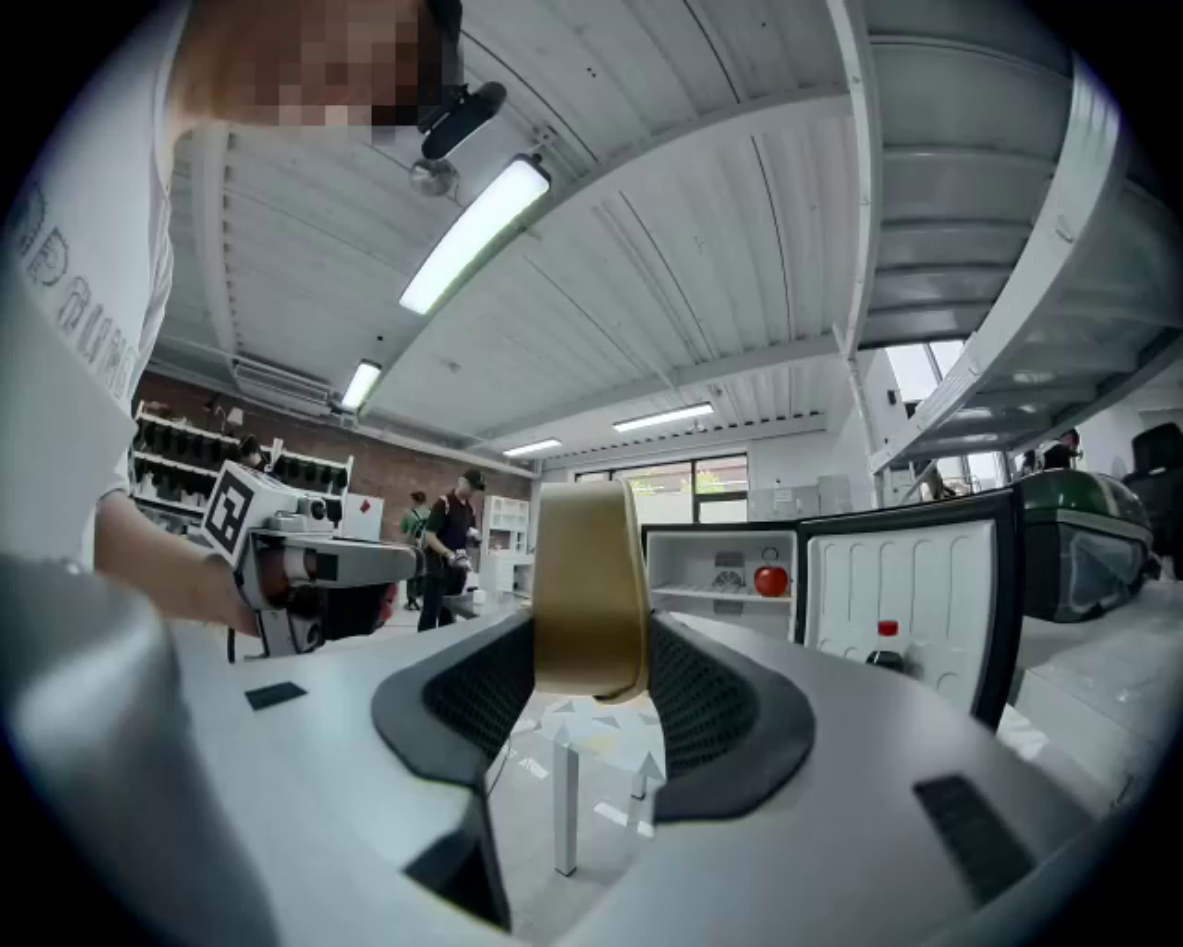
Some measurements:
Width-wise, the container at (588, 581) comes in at 1.7 inches.
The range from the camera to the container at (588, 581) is 3.9 inches.
